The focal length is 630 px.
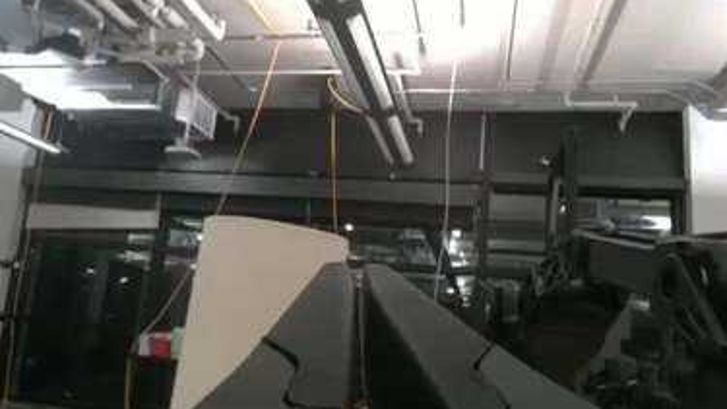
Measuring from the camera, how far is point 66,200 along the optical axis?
16.257ft

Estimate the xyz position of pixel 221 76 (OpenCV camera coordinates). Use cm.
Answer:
(-104.8, -94.1, 452.0)

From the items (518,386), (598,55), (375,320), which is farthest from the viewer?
(598,55)

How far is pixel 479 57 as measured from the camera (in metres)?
4.008

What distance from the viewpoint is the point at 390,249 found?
15.475 ft

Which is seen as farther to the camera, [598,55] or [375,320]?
[598,55]

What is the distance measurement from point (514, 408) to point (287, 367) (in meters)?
0.023

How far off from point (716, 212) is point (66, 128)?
4841 mm

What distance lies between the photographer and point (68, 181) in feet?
16.362

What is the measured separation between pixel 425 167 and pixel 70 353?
3.044 metres

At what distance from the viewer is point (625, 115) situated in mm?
4595

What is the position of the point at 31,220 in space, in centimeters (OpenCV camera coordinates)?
(-271.8, 12.9, 493.1)

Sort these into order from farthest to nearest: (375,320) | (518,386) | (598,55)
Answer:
1. (598,55)
2. (375,320)
3. (518,386)

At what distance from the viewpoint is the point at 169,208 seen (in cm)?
488.3

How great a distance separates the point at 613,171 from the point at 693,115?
2.018ft

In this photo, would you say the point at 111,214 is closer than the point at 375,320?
No

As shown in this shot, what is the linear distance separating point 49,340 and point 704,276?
16.826 ft

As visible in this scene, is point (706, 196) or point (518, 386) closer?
point (518, 386)

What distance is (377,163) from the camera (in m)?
4.817

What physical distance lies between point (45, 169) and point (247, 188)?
5.728 ft

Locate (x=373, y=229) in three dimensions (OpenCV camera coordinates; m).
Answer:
(0.059, 0.186, 4.760)

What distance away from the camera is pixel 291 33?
397.5cm

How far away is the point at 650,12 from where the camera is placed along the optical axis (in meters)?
3.495
